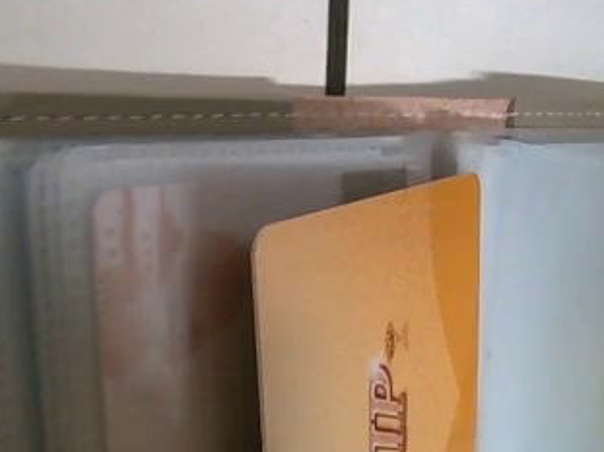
Operator: Which is nearer to us in this shot, the surface at (525, 291) or the surface at (201, 381)?
Robot: the surface at (201, 381)
Operator: quick check: the surface at (486, 233) or the surface at (181, 404) closer to cam?
Robot: the surface at (181, 404)
Operator: How far from the camera would you say the surface at (107, 134) is?
Robot: 9.9 centimetres
Operator: How far apart, point to point, are the surface at (201, 381) and the surface at (525, 291)?
Robot: 6.8 centimetres
Operator: Compute the depth of the surface at (14, 200) in camera coordinates.
Robot: 9.0 centimetres
